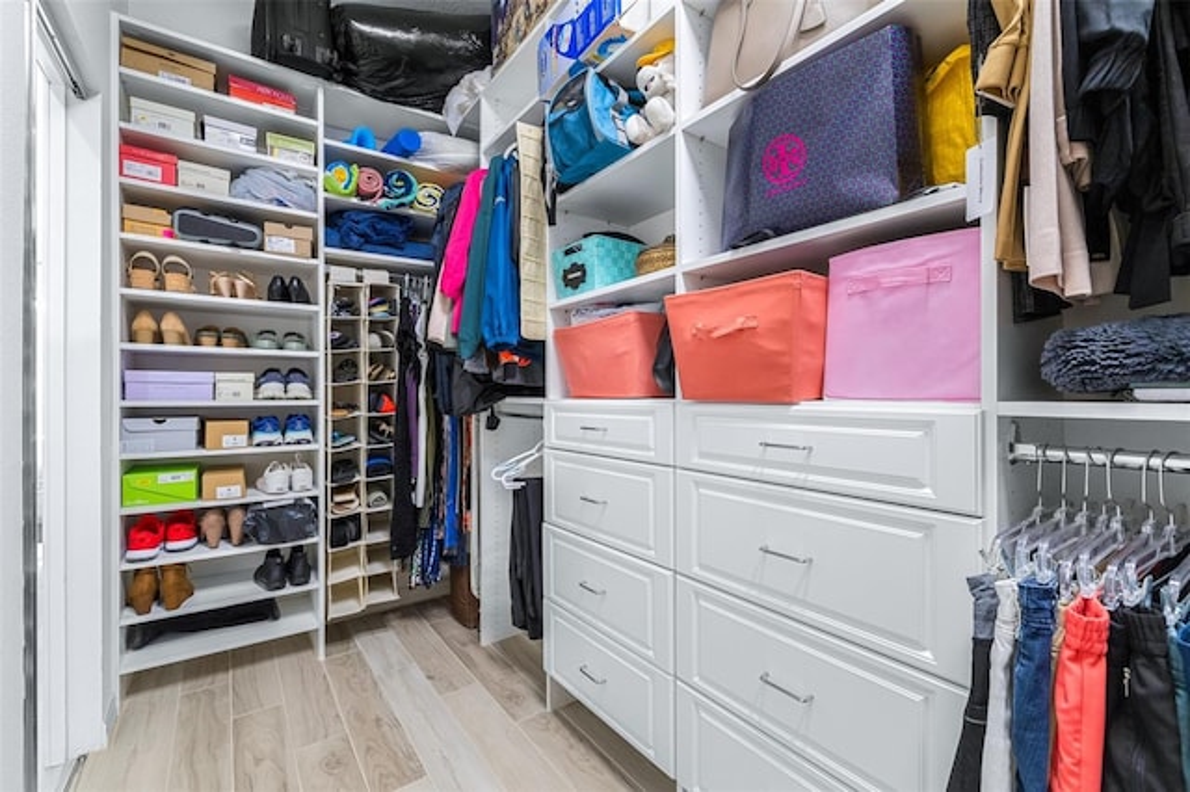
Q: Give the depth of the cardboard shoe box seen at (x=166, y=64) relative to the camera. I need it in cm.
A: That's 192 cm.
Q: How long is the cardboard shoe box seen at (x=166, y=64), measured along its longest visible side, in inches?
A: 12 in or so.
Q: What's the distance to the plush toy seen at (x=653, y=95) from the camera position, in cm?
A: 144 cm or so.
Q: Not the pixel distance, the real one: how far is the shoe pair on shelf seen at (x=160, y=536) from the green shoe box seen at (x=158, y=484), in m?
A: My estimate is 0.17 m.
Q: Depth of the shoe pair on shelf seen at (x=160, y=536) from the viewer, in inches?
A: About 76 in from the camera.
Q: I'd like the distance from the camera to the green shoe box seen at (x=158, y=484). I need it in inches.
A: Roughly 75 in from the viewpoint.
